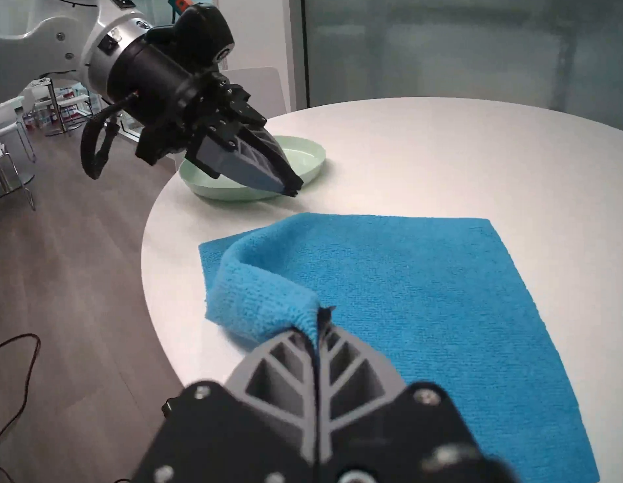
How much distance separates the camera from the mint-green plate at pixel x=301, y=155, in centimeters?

About 44.9 centimeters.

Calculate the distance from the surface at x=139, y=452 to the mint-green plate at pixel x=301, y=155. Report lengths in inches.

I'd say 36.5 inches.

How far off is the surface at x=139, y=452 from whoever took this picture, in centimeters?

Maybe 80.1 centimeters.

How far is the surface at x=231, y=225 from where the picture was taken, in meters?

The depth is 0.311 meters.

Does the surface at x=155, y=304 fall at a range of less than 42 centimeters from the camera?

Yes.

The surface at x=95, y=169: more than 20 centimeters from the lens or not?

Yes.

